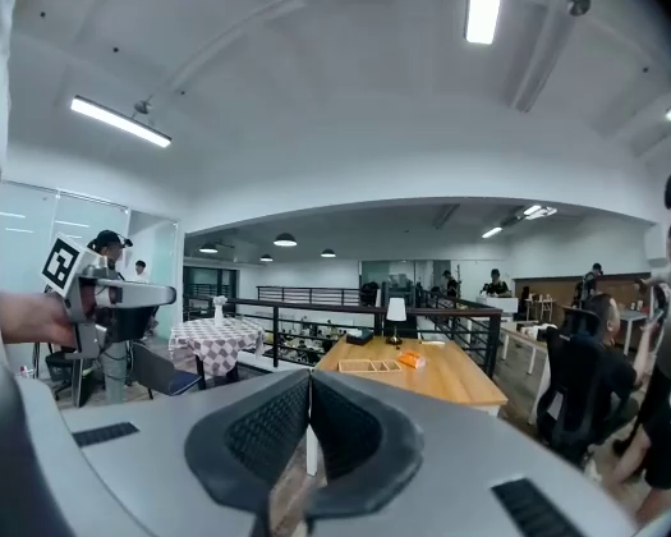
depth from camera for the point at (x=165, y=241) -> 289.0 cm
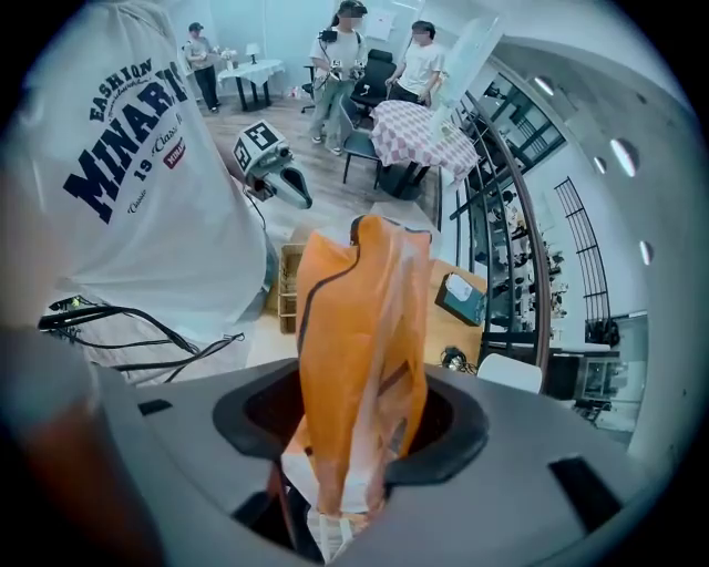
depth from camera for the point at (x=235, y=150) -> 23.5 cm
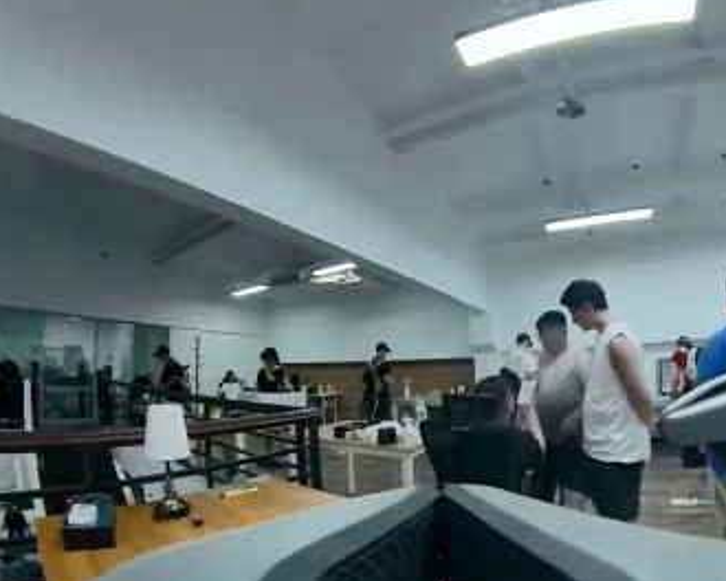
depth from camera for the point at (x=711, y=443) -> 14.4 cm
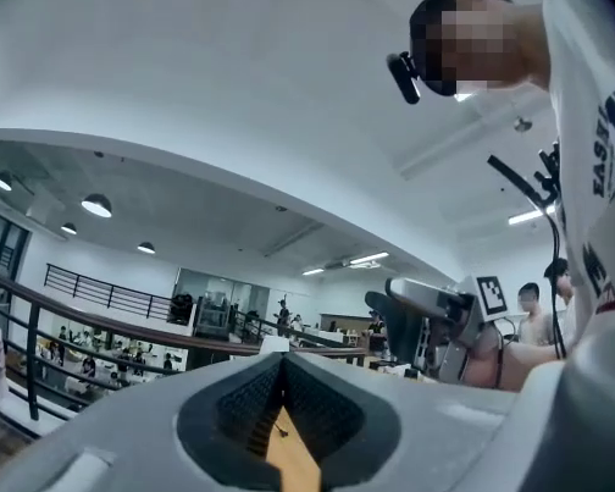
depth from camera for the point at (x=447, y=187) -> 286.2 cm
